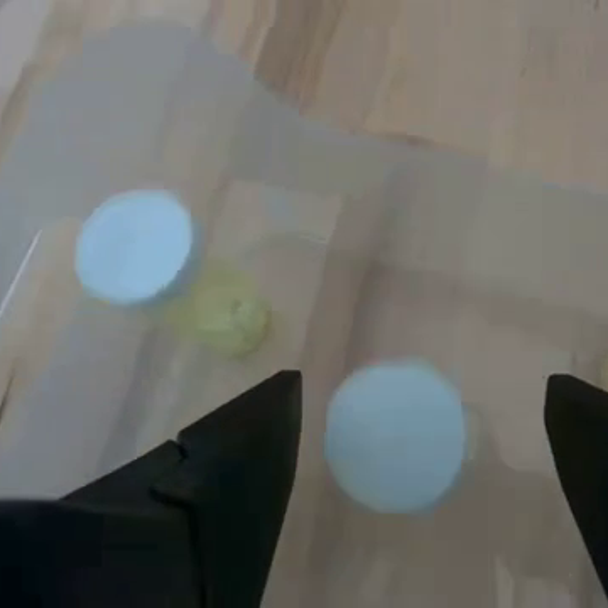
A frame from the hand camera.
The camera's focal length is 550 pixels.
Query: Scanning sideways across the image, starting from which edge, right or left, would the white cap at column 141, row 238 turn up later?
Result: Right
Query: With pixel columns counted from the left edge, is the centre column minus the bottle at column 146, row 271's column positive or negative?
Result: Positive
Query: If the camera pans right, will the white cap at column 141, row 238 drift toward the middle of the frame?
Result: No
